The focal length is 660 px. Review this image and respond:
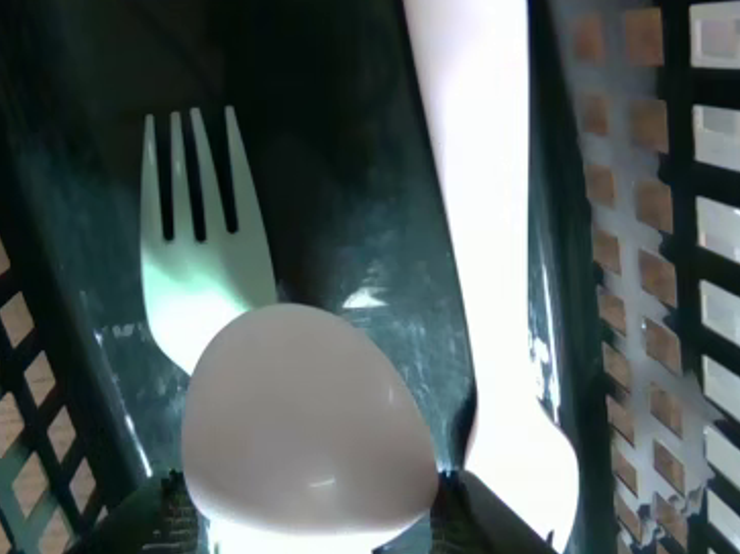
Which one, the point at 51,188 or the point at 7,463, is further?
the point at 51,188

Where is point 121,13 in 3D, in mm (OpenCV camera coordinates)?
(-45, -48, 115)

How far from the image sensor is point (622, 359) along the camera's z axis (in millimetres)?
130

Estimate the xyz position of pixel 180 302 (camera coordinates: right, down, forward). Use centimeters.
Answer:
(-3.8, 0.5, 13.0)

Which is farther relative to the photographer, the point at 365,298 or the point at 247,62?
the point at 365,298

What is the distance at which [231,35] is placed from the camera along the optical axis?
119 mm

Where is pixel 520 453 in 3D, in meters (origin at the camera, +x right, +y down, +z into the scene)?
(0.034, 0.041, 0.157)

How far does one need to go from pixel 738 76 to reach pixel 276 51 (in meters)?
0.07

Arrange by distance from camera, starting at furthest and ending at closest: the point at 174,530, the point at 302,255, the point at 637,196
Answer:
the point at 302,255 > the point at 637,196 > the point at 174,530

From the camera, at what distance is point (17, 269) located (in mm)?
115

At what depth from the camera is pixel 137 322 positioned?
0.13m

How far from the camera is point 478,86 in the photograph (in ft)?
0.38

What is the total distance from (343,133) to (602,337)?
6.5 cm

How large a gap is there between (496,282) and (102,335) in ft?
0.27

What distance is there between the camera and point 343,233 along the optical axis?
0.14 metres

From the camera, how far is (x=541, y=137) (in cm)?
13.2

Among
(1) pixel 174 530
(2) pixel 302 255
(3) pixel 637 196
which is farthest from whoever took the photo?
(2) pixel 302 255

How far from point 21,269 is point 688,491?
0.12m

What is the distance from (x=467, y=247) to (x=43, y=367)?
85 millimetres

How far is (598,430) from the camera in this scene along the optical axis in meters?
0.15

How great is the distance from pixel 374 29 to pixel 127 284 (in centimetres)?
6.9

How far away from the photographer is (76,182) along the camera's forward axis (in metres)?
0.12
